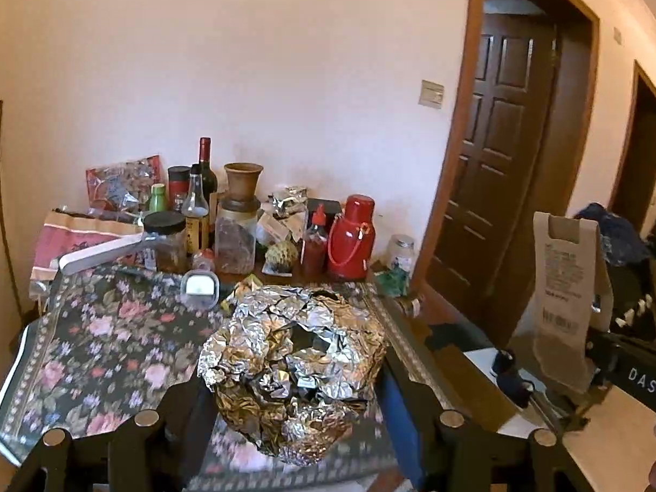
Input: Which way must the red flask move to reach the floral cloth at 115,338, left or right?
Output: left
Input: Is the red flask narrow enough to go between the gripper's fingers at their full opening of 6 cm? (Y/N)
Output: N
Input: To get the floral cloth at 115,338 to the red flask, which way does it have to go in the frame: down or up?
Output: up
